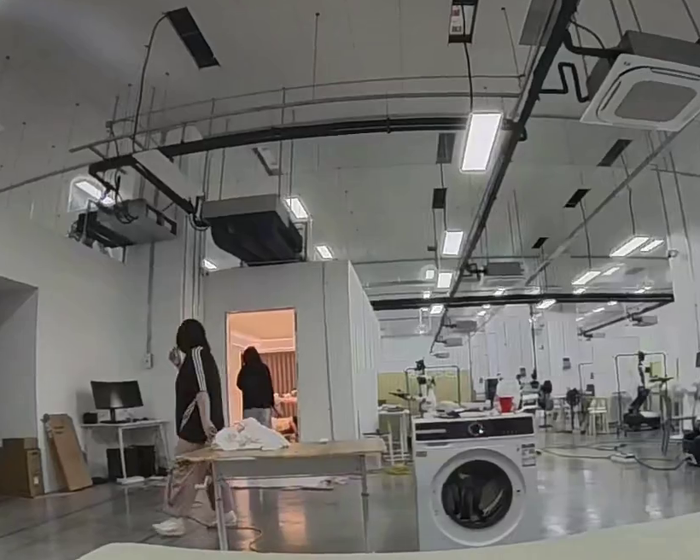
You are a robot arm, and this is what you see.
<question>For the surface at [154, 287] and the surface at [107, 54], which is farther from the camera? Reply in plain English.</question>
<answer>The surface at [154, 287].</answer>
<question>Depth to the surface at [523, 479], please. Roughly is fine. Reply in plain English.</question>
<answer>The camera is 7 feet from the surface at [523, 479].</answer>
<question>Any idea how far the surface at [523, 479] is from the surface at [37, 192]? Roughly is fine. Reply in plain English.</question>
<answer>Around 29 feet.</answer>
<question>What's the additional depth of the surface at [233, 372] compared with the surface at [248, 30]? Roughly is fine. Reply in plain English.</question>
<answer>Depth difference is 6 feet.</answer>
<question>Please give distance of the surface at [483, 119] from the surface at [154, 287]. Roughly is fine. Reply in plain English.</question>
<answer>I get 17 feet.</answer>
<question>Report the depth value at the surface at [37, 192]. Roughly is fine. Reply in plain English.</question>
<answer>I'd say 25 feet.</answer>
